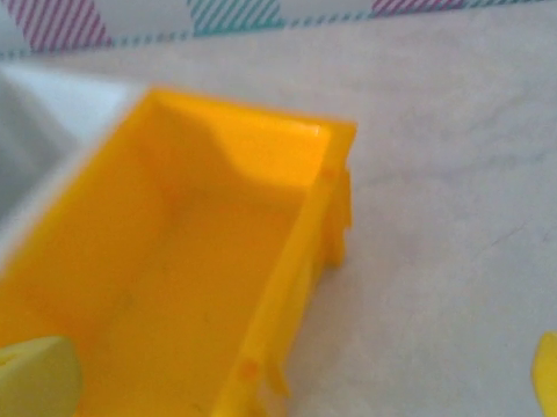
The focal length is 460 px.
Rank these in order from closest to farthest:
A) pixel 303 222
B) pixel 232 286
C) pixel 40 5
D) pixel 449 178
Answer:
pixel 303 222 → pixel 232 286 → pixel 449 178 → pixel 40 5

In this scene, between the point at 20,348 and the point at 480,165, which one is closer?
the point at 20,348

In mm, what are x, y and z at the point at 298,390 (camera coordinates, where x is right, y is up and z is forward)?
(10, -87, 221)

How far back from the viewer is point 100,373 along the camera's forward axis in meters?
0.240

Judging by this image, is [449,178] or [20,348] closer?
[20,348]

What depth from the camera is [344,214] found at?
0.233m

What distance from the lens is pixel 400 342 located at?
0.227 meters

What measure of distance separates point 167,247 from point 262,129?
0.098 meters

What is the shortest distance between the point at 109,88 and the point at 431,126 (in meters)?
0.211

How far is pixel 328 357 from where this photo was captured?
228 millimetres

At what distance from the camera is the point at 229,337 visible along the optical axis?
0.240 m

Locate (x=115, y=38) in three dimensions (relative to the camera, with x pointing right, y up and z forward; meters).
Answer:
(-0.165, 0.172, 0.458)

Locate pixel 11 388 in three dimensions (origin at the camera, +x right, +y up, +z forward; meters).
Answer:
(-0.043, -0.029, 0.077)

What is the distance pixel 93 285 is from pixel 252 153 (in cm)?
10.8

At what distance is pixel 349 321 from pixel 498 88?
0.213m

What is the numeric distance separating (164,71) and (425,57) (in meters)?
0.222

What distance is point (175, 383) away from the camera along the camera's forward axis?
23.1 centimetres

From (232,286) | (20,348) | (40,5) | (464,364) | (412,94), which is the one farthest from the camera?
(40,5)

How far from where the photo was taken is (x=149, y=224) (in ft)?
0.887

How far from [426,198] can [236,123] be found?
0.125 meters

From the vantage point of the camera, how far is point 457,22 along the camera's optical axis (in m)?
0.384

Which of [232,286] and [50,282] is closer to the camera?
[50,282]

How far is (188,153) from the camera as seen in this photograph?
0.271 meters
